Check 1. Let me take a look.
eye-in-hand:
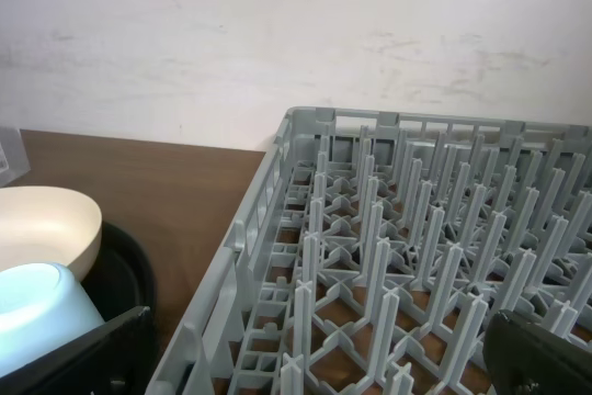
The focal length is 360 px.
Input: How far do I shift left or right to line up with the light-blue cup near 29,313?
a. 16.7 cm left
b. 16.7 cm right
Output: a
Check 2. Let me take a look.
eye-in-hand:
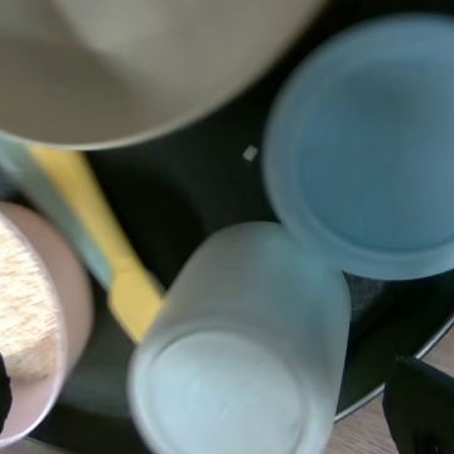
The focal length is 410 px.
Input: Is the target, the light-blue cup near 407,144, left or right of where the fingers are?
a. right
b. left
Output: a
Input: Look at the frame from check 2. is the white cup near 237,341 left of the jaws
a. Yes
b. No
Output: b
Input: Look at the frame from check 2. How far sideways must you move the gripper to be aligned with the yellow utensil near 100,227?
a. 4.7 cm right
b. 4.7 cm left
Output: b
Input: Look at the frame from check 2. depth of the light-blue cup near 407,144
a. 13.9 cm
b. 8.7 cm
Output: b
